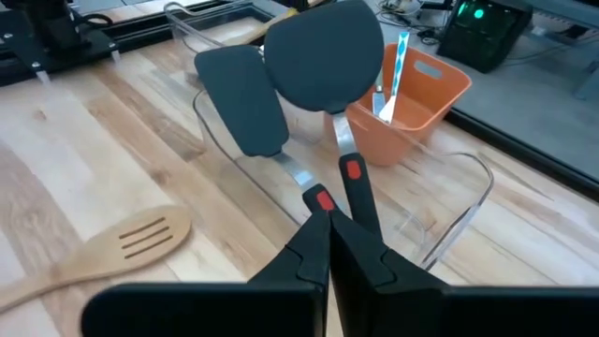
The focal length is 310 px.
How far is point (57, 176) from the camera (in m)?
0.340
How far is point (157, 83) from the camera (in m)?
0.479
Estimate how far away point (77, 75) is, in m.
0.470
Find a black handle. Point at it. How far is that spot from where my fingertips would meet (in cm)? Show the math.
Where the fingertips would meet: pixel (329, 221), depth ≈ 10.9 cm
Black handle: pixel (352, 164), depth ≈ 31.3 cm
Forward = object depth - fingertip depth = 31.3 - 10.9 = 20.4 cm
Right of the fingertips ≈ 4.3 cm
Down from the fingertips ≈ -2.4 cm
Distance = √(forward² + right² + down²) = √(20.4² + 4.3² + (-2.4)²) = 21.0 cm
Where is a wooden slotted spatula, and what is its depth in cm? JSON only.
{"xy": [148, 234], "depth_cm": 30.2}
